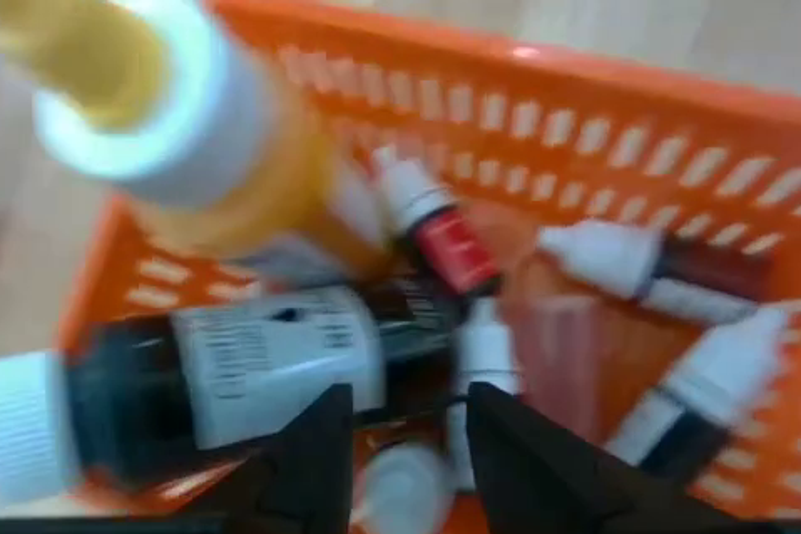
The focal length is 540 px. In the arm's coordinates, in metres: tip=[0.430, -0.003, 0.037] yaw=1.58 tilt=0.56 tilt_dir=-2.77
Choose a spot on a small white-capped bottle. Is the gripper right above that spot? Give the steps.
Small white-capped bottle: pixel (403, 496)
Spot straight below the gripper: (410, 401)
Offset right in the image ≈ -0.002 m
Offset up in the image ≈ -0.021 m
Image right, in the arm's axes = (cos(yaw), sin(yaw)) = (cos(1.58), sin(1.58)) = (-0.009, 1.000)
Image up, in the arm's axes = (-sin(yaw), cos(yaw)) = (-1.000, -0.009)
Move = offset right × image right + offset up × image up = -0.002 × (-0.009, 1.000) + (-0.021) × (-1.000, -0.009) = (0.021, -0.002) m
Target = tip + move = (0.430, -0.003) + (0.021, -0.002) = (0.451, -0.005) m
Distance to move = √(0.021² + (-0.002)²) = 0.021 m
Lined up (within 0.02 m)? 0.021 ≥ 0.02, so no
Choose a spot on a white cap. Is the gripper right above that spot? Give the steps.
White cap: pixel (22, 427)
Spot straight below the gripper: (410, 401)
Offset right in the image ≈ -0.060 m
Offset up in the image ≈ -0.004 m
Image right, in the arm's axes = (cos(yaw), sin(yaw)) = (cos(1.58), sin(1.58)) = (-0.009, 1.000)
Image up, in the arm's axes = (-sin(yaw), cos(yaw)) = (-1.000, -0.009)
Move = offset right × image right + offset up × image up = -0.060 × (-0.009, 1.000) + (-0.004) × (-1.000, -0.009) = (0.005, -0.060) m
Target = tip + move = (0.430, -0.003) + (0.005, -0.060) = (0.435, -0.063) m
Distance to move = √(0.005² + (-0.060)²) = 0.060 m
Lined up (within 0.02 m)? 0.060 ≥ 0.02, so no
